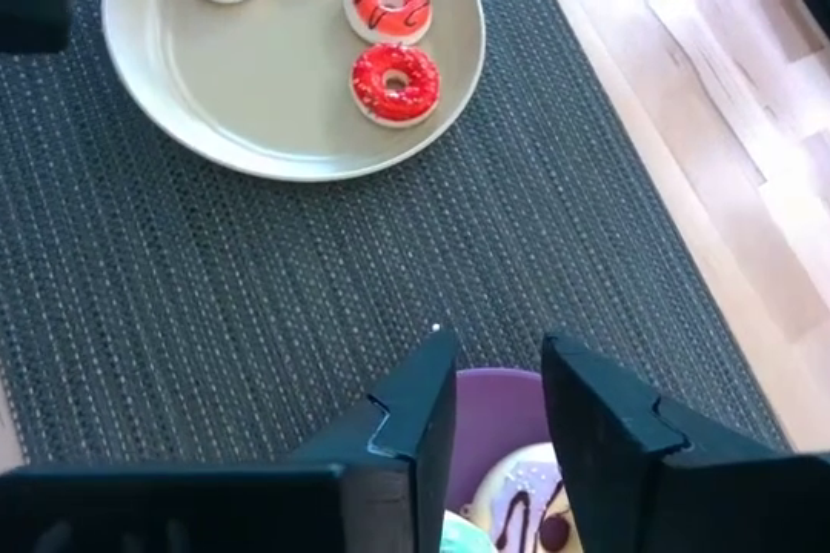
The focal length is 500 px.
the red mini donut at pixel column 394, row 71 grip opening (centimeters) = 4.7
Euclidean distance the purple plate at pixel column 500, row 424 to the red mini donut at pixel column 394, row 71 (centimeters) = 20.0
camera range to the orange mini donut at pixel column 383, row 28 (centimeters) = 28.4
